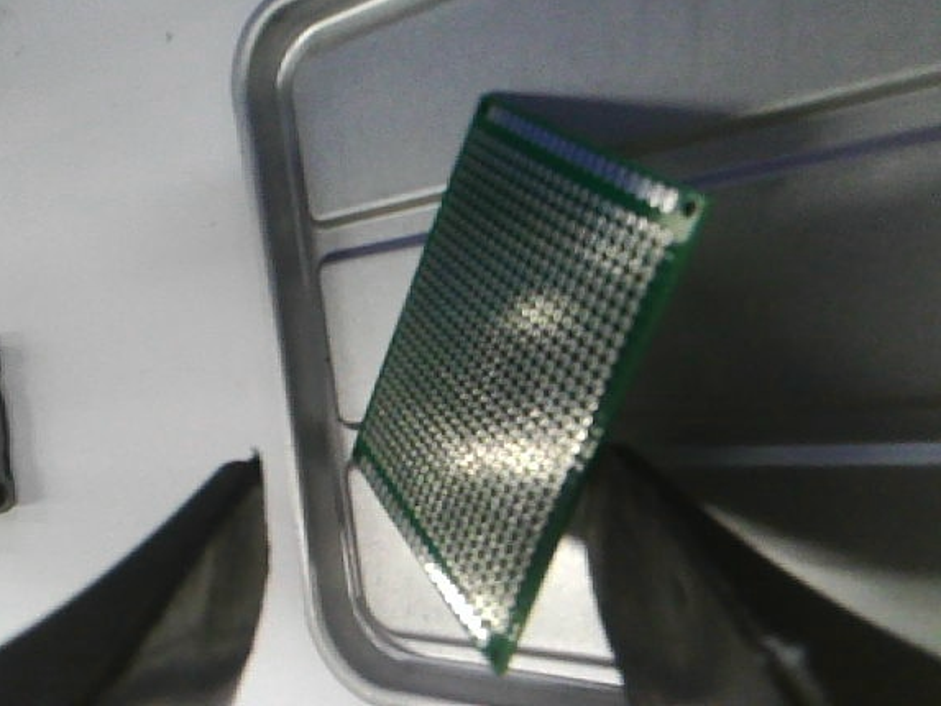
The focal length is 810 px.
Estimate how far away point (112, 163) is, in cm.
21.7
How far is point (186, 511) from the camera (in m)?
0.097
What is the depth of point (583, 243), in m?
0.114
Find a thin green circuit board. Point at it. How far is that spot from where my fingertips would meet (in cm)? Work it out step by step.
Where the fingertips would meet: pixel (431, 515), depth ≈ 11.7 cm
Thin green circuit board: pixel (555, 250), depth ≈ 11.8 cm
Forward = object depth - fingertip depth = 11.8 - 11.7 = 0.1 cm
Right of the fingertips ≈ 1.8 cm
Down from the fingertips ≈ -3.8 cm
Total distance = sqrt(forward^2 + right^2 + down^2) = sqrt(0.1^2 + 1.8^2 + (-3.8)^2) = 4.2 cm
